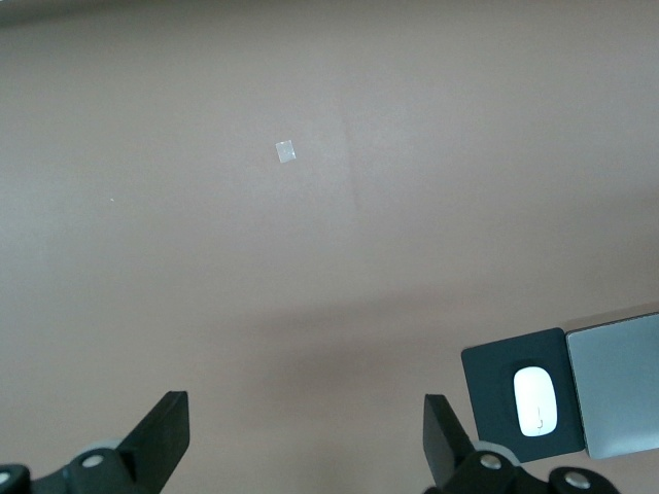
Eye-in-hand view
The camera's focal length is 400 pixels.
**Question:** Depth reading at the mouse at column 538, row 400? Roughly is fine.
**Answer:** 615 mm

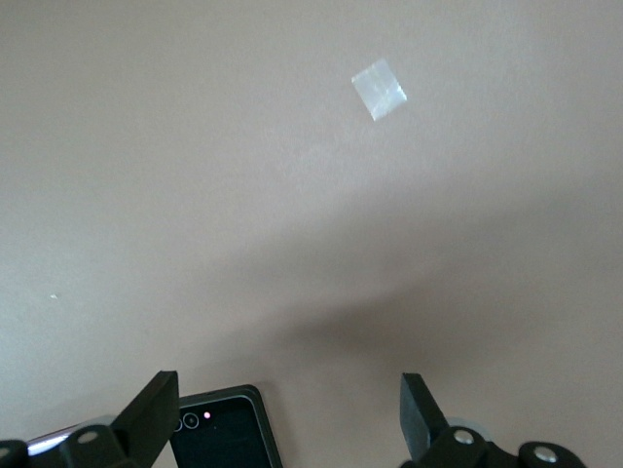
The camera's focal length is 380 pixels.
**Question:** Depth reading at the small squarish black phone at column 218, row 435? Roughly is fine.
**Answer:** 269 mm

